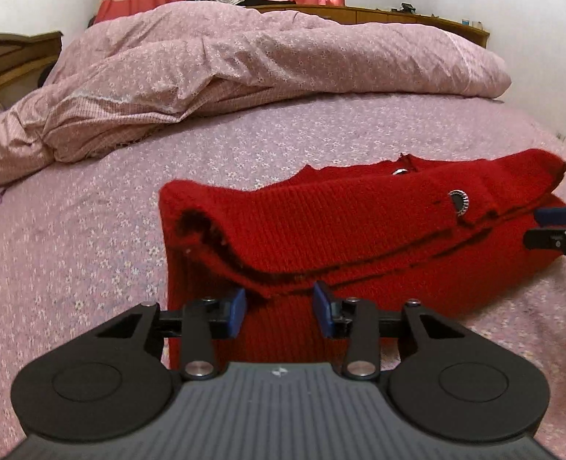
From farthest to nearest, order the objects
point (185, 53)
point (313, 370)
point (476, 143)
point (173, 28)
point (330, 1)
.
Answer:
1. point (330, 1)
2. point (173, 28)
3. point (185, 53)
4. point (476, 143)
5. point (313, 370)

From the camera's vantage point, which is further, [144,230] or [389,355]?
[144,230]

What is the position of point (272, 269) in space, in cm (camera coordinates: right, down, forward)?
(-0.6, 2.1, 14.7)

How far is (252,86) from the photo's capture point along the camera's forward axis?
19.38 inches

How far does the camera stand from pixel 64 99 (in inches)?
14.82

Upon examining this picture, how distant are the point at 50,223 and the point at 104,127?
0.732 feet

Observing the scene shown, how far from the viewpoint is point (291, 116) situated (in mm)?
487

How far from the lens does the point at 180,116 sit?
0.480 metres

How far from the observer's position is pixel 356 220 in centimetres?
16.9

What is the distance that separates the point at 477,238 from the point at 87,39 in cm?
127.7

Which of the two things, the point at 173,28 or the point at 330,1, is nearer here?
the point at 173,28

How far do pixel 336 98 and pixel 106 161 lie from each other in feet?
1.621

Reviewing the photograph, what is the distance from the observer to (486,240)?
173mm

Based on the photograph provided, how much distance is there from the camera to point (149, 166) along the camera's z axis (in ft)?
1.284

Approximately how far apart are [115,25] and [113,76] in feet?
1.982

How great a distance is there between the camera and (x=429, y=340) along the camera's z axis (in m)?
0.069

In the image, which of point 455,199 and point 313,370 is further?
point 455,199

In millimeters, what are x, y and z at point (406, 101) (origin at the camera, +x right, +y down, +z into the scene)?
(290, -297, 547)

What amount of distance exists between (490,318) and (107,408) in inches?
9.90

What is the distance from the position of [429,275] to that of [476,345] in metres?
0.104

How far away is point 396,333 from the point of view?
9.3cm

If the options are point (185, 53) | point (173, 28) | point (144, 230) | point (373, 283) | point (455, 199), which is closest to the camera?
point (373, 283)

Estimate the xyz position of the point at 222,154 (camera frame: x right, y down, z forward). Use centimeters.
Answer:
(-9.3, -11.5, 40.1)
